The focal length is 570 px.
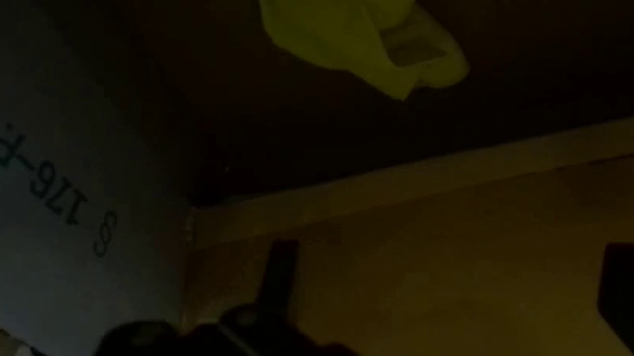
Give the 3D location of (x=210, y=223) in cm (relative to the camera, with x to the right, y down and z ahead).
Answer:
(-9.1, 4.0, 50.0)

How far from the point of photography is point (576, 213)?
39.2cm

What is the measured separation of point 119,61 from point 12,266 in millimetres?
192

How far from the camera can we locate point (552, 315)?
0.363m

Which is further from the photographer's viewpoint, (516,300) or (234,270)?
(234,270)

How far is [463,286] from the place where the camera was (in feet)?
1.289

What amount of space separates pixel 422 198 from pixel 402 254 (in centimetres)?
4.8

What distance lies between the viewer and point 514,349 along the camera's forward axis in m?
0.360

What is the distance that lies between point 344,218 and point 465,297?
0.377 ft

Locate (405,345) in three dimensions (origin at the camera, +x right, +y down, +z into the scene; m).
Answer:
(0.060, 0.114, 0.387)

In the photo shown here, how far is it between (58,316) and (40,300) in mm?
17

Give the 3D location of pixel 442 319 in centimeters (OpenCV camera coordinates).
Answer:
(8.5, 9.7, 38.6)

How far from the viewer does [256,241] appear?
473 millimetres

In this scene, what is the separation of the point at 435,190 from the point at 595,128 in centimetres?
12.7

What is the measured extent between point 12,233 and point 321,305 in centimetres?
20.9

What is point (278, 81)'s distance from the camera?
51.7 cm

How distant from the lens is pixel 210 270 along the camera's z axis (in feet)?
1.560

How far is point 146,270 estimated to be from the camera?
0.432 metres

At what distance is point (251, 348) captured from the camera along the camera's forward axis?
0.349ft

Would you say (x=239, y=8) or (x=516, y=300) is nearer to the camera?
(x=516, y=300)
